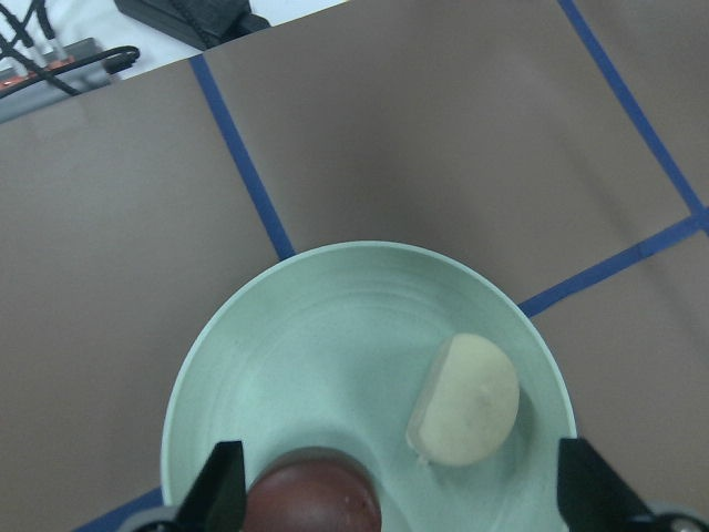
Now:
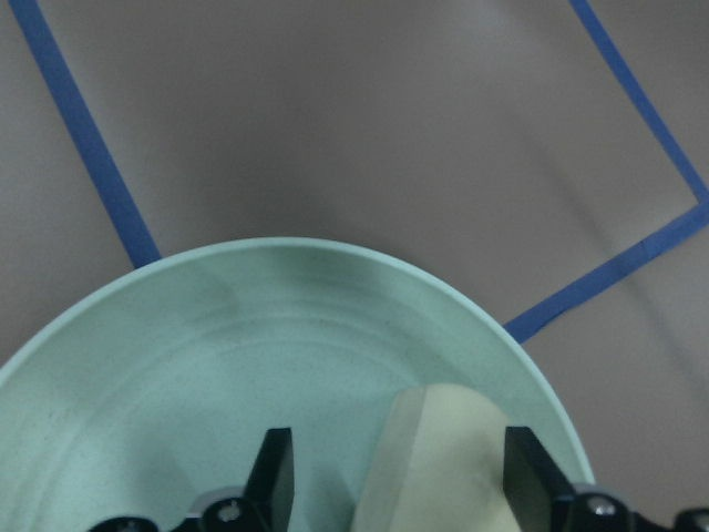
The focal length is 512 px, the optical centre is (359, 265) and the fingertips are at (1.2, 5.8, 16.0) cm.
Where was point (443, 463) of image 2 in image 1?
[465, 381]
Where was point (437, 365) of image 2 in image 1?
[469, 326]
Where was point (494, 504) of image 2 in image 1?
[492, 406]
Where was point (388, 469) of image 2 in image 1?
[429, 385]
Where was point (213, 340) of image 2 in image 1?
[326, 304]
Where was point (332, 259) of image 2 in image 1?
[403, 256]
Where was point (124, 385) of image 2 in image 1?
[275, 329]
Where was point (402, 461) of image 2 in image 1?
[440, 380]
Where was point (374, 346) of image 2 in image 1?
[428, 312]
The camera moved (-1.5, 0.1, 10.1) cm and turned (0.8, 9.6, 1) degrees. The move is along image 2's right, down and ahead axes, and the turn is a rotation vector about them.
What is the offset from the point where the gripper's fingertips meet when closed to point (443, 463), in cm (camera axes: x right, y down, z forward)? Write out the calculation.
In image 1: (465, 381)
Lens distortion: small
Without the rotation = (465, 381) rotated by (-0.8, -9.6, -1) degrees = (380, 385)
Disparity in y = 385 - 463 = -78 px
Pixels from centre = 385 - 265 = 120 px
Depth = (focal length * move down - pixels from centre * move ahead) / disparity = (512 * 0.1 - 120 * 10.1) / (-78) = (51.2 - 1212) / (-78) = -1160.8 / (-78) = 14.9 cm
Right of the camera = (x - centre x) * depth / focal length = (443 - 359) * 14.9 / 512 = 2.4 cm
Down from the camera = (y - centre y) * depth / focal length = (463 - 265) * 14.9 / 512 = 5.8 cm
Offset = (right, down, depth) - fingertips = (2.4, 5.8, 14.9) - (1.2, 5.8, 16.0) = (1.2, 0.0, -1.1) cm
Between the fingers? yes
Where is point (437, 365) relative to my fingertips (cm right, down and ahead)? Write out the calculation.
In image 1: (469, 326)
Lens distortion: small
Without the rotation = (469, 326) rotated by (-0.8, -9.6, -1) degrees = (383, 331)
Disparity in x = 383 - 437 = -54 px
Pixels from centre = 383 - 359 = 24 px
Depth = (focal length * move right - pixels from centre * move ahead) / disparity = (512 * (-1.5) - 24 * 10.1) / (-54) = (-768 - 242.4) / (-54) = -1010.4 / (-54) = 18.7 cm
Right of the camera = (x - centre x) * depth / focal length = (437 - 359) * 18.7 / 512 = 2.8 cm
Down from the camera = (y - centre y) * depth / focal length = (365 - 265) * 18.7 / 512 = 3.7 cm
Offset = (right, down, depth) - fingertips = (2.8, 3.7, 18.7) - (1.2, 5.8, 16.0) = (1.6, -2.1, 2.7) cm
Between the fingers? no
